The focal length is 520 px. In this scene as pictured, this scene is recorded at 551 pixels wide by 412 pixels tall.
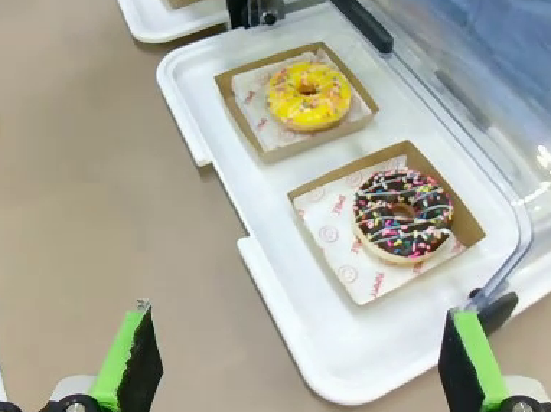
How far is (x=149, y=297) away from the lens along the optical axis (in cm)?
47.0

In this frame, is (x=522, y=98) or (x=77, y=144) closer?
(x=522, y=98)

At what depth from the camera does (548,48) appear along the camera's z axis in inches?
22.15

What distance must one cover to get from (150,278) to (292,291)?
13.4 cm

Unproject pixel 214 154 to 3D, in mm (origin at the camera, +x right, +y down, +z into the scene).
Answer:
(-65, -54, 545)

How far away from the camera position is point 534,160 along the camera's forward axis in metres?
0.313

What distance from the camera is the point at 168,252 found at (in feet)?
1.622

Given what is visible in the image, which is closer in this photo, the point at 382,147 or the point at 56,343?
the point at 56,343

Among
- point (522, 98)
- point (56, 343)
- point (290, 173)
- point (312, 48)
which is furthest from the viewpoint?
point (312, 48)

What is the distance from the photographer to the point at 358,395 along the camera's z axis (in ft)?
1.284

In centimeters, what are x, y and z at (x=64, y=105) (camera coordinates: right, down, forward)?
(-26.3, -12.2, 60.2)

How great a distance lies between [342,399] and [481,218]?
22.8 centimetres

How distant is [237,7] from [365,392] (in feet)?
1.549

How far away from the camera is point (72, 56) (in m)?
0.650

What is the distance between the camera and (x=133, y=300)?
46.8cm

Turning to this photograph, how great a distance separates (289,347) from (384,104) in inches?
11.60

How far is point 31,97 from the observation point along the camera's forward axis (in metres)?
0.614

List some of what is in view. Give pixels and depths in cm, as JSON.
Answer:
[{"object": "yellow donut", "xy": [309, 95], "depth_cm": 55.5}, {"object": "sprinkled chocolate donut", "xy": [403, 216], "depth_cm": 45.8}]
